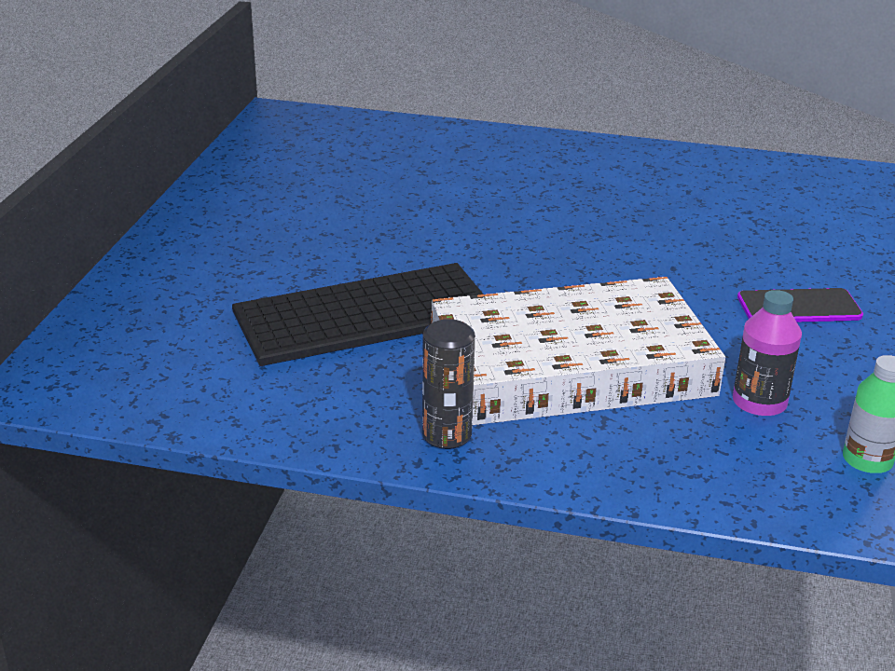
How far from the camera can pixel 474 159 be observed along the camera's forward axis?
6.351ft

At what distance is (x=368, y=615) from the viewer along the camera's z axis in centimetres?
231.6

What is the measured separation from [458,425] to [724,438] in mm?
291

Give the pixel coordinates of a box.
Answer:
(585, 349)

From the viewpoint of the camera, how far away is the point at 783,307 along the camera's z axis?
1.321m

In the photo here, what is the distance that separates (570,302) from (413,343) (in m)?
0.193

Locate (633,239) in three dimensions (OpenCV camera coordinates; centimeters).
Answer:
(25.7, -13.3, 172.4)

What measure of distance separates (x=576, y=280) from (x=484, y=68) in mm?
3248

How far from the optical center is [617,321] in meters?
1.437

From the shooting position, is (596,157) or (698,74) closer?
(596,157)

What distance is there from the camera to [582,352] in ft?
4.527

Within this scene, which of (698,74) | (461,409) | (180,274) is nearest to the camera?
(461,409)

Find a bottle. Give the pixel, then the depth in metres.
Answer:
(767,357), 1.338 metres

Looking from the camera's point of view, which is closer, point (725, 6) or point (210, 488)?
point (210, 488)

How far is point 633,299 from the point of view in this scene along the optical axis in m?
1.479

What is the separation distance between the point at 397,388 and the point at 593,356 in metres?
0.223

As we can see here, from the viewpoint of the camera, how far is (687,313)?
1.454 m

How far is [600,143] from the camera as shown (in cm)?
199.5

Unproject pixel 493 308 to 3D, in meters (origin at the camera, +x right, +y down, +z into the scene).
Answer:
(0.054, -0.031, 1.455)
